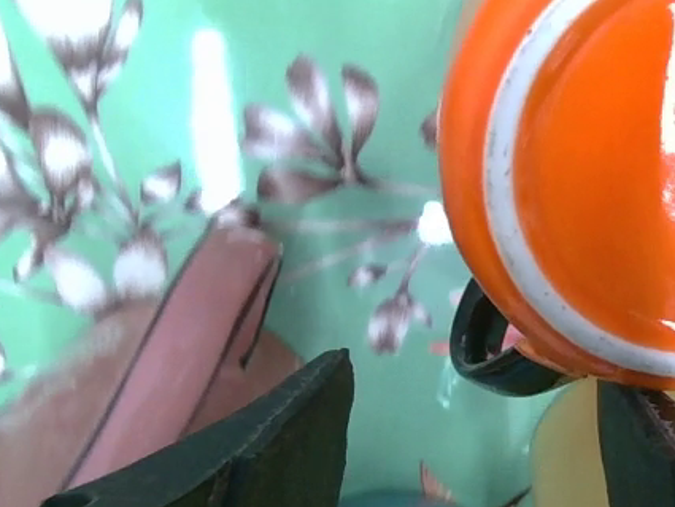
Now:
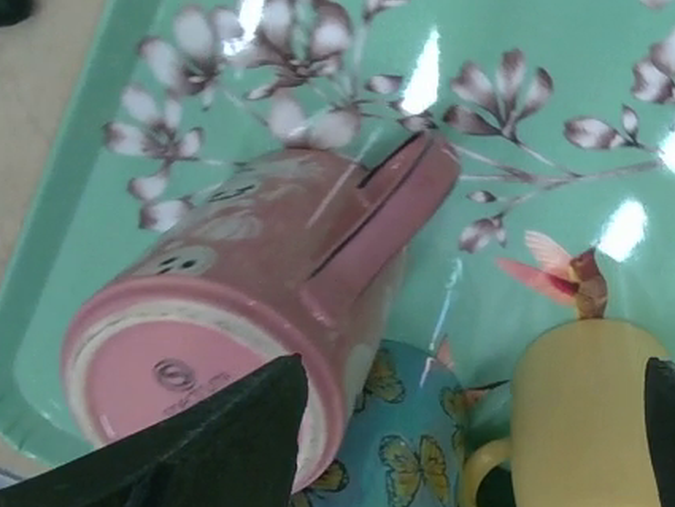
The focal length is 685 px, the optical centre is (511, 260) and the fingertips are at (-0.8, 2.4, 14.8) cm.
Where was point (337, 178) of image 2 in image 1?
[141, 339]
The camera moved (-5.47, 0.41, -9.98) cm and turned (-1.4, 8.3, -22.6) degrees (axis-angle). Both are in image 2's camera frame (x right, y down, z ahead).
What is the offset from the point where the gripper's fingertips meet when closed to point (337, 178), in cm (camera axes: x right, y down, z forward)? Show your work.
In image 1: (141, 339)
Lens distortion: small
Without the rotation = (141, 339) rotated by (1.4, -8.3, 22.6) degrees = (4, 146)
Parallax in x = 4 - 337 = -333 px
Pixels from centre = 4 - 511 = -507 px
Depth = (focal length * move right - pixels from centre * move ahead) / parallax = (685 * (-5.47) - (-507) * (-9.98)) / (-333) = (-3746.95 - 5059.86) / (-333) = -8806.81 / (-333) = 26.4 cm
Right of the camera = (x - centre x) * depth / focal length = (337 - 511) * 26.4 / 685 = -6.7 cm
Down from the camera = (y - centre y) * depth / focal length = (178 - 260) * 26.4 / 685 = -3.2 cm
From the fingertips = (right, down, depth) - fingertips = (-6.7, -3.2, 26.4) - (-0.8, 2.4, 14.8) = (-5.9, -5.6, 11.6) cm
Is that point where the fingertips would close? no
